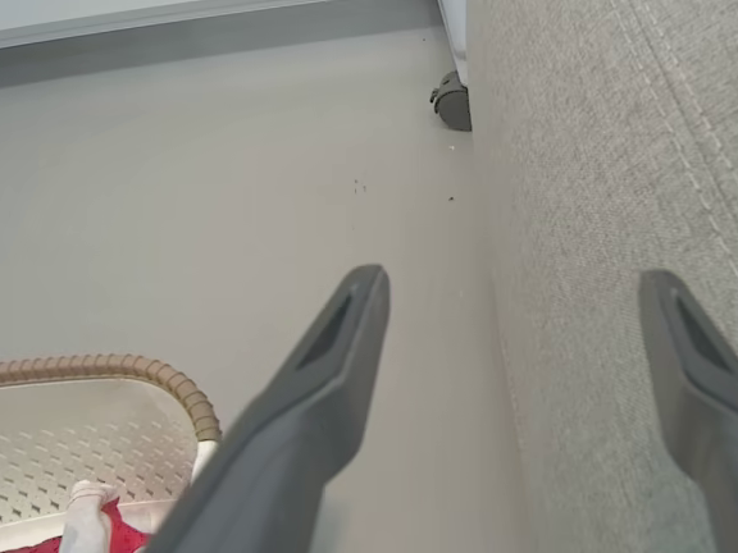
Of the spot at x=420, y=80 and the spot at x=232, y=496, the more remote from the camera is the spot at x=420, y=80.
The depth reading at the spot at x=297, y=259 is 56.7 cm.
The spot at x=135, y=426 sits 38.8 cm from the camera.
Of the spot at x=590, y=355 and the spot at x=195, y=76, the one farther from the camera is the spot at x=195, y=76.
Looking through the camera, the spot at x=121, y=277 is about 59.5 cm away.
